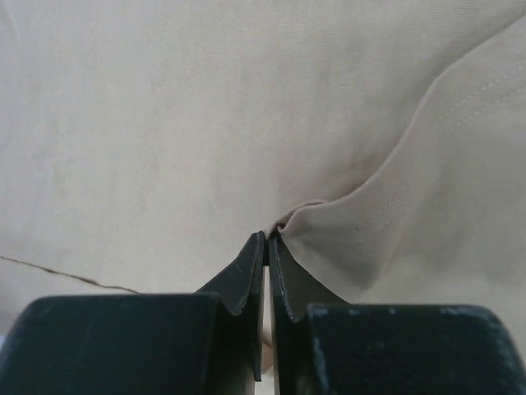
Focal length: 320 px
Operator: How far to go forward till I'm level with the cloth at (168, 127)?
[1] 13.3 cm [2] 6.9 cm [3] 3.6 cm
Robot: 2
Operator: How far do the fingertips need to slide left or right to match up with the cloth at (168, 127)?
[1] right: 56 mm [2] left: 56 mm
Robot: 2
